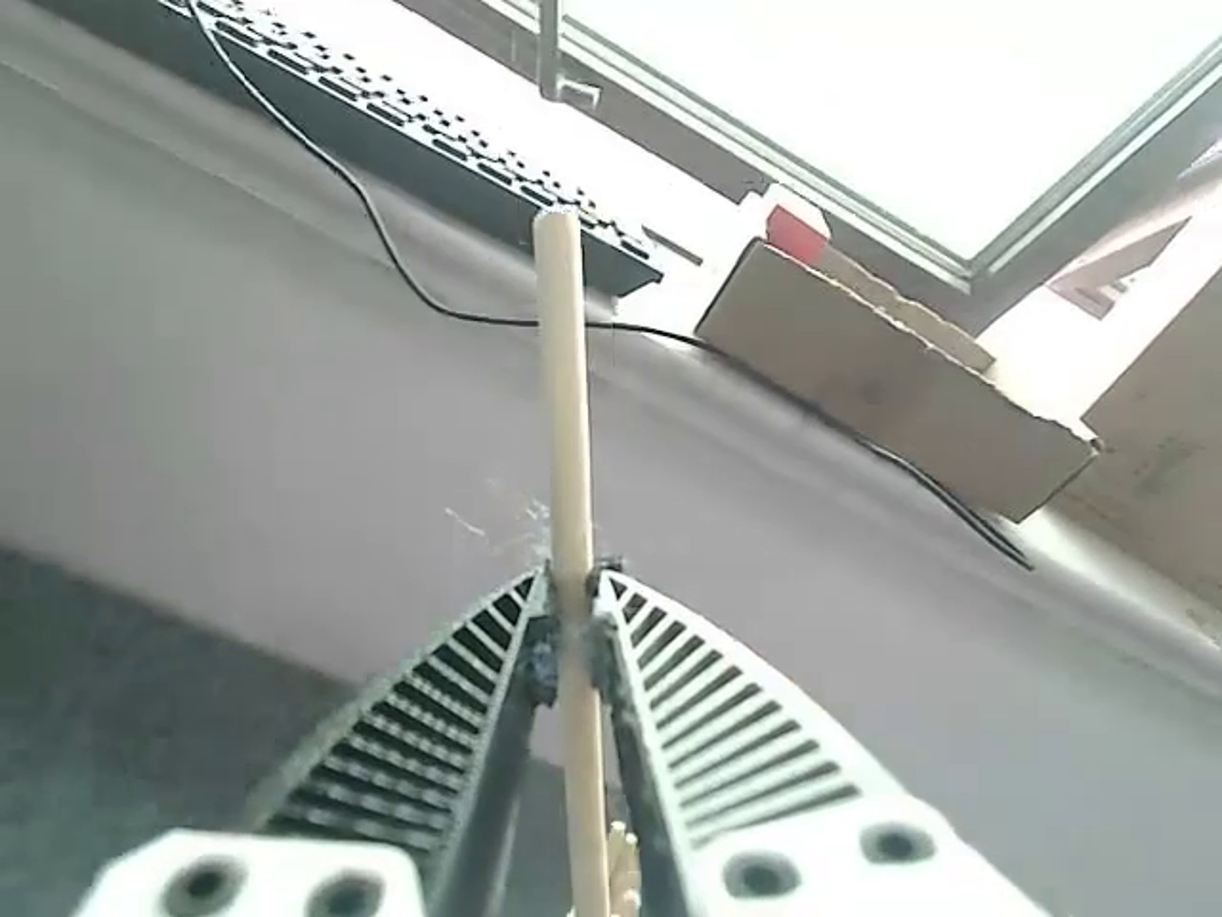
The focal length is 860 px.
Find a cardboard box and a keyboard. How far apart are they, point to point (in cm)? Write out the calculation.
Cardboard box: at (833, 348), depth ≈ 37.3 cm
Keyboard: at (379, 123), depth ≈ 33.5 cm
Offset in the image plane ≈ 20.3 cm
Depth offset = 37.3 - 33.5 = 3.8 cm
Straight-line distance = sqrt(offset in the image plane^2 + depth offset^2) = sqrt(20.3^2 + 3.8^2) = 20.7 cm
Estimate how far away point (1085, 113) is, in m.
0.679
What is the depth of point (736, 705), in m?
0.096
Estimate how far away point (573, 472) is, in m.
0.131
